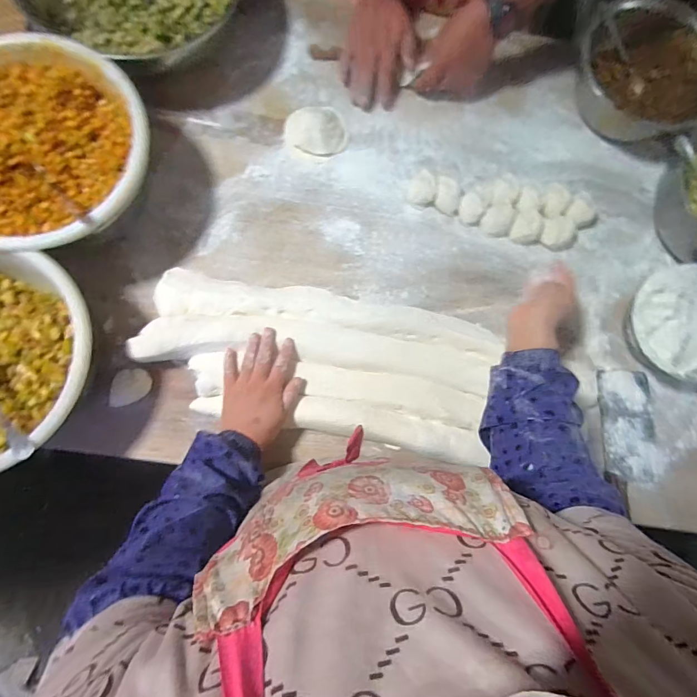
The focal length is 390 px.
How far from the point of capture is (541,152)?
0.70 m

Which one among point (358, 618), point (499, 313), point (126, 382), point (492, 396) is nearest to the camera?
point (358, 618)

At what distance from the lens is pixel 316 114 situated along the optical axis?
2.119 feet

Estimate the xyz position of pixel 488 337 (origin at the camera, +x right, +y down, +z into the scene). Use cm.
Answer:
(22.0, -1.7, 61.1)

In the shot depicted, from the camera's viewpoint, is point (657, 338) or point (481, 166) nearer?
point (657, 338)

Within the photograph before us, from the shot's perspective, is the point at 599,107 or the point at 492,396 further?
the point at 599,107

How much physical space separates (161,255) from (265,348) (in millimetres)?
262

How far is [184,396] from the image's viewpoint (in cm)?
60.0

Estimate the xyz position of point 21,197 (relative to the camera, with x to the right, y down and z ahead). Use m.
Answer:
(-0.454, -0.210, 0.541)

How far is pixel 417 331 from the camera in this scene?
23.88 inches

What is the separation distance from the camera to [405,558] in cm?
23.5

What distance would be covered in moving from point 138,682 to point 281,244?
57.2 cm

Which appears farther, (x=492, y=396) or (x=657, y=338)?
(x=657, y=338)

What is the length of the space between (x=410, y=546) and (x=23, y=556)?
172.4 cm

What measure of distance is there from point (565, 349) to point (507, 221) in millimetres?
236

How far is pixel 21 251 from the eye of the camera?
0.49 m

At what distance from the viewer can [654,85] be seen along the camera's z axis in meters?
0.68

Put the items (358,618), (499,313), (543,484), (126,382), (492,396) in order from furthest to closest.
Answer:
(499,313) > (126,382) > (492,396) > (543,484) > (358,618)

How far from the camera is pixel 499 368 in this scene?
0.50 m

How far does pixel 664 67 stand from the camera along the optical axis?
670 mm

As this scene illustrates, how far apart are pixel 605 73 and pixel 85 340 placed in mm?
955

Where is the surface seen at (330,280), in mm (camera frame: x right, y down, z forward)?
(-29, -113, 648)

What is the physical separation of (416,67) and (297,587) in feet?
2.64
